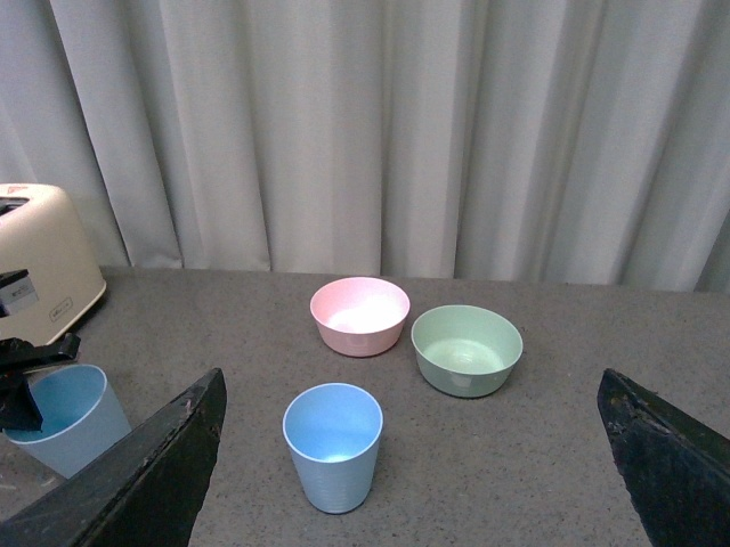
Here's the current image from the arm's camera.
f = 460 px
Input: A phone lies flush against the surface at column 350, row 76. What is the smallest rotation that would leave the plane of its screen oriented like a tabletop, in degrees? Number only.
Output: 88
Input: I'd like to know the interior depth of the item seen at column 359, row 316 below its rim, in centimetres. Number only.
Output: 4.3
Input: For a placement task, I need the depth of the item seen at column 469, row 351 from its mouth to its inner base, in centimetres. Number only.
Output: 4.4
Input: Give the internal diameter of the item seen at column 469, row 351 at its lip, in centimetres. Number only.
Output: 11.2
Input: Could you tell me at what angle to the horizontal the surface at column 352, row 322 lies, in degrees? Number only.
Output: 11
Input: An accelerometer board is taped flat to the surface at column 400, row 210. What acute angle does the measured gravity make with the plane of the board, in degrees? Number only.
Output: 1
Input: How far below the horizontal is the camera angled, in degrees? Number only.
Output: 30
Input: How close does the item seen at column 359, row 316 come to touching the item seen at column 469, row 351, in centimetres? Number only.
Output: 1.0
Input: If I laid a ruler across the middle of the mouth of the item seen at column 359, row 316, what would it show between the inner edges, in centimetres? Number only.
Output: 11.2
